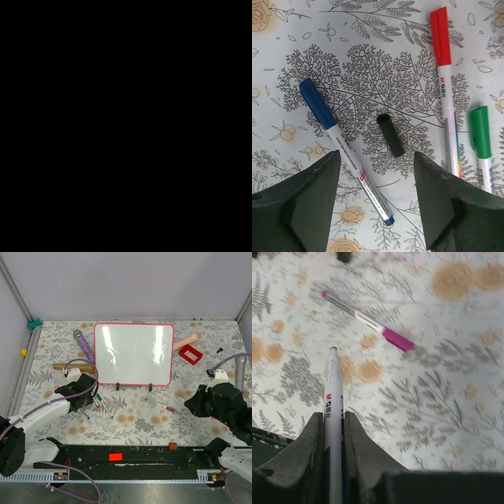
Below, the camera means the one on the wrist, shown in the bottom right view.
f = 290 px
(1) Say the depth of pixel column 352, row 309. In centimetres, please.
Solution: Approx. 37.0 cm
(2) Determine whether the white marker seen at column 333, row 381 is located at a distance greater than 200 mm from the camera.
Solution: No
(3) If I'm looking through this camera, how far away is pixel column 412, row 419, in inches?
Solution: Approx. 13.9 in
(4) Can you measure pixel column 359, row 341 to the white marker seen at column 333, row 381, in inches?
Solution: Approx. 8.9 in
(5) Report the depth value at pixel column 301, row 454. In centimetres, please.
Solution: Approx. 8.8 cm
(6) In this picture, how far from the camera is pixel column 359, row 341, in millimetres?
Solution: Approx. 372 mm
